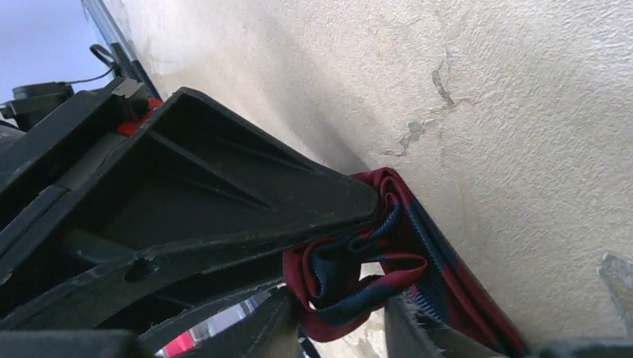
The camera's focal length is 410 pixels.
What distance is pixel 356,274 from the camera at in centimetres?
Answer:
14.1
What distance separates pixel 355,71 from pixel 55,212 in centimetres?
Answer:
10.3
Pick the farther one: pixel 55,212 or pixel 355,71.
Answer:
pixel 355,71
For this photo, is pixel 587,125 or pixel 112,280 closer to the camera?
Answer:
pixel 587,125
I need the actual distance from pixel 112,280 to pixel 187,170, not the on-screen one. I need it in centimetres.
Answer:
4.3
What's the range from the camera to pixel 187,170 in centimetres?
Answer:
13.8
